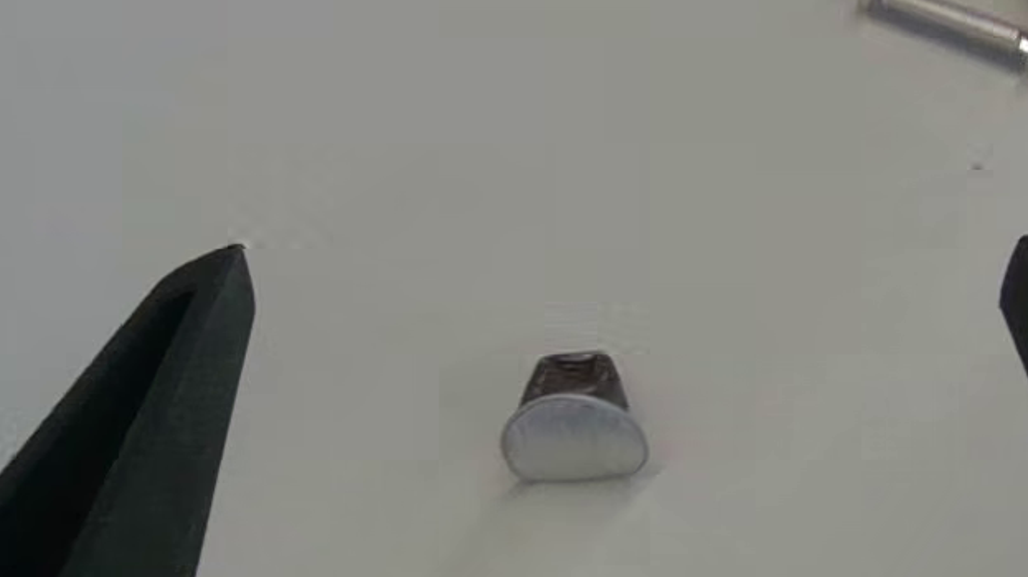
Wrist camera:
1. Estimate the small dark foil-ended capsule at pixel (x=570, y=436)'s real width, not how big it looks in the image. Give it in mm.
30 millimetres
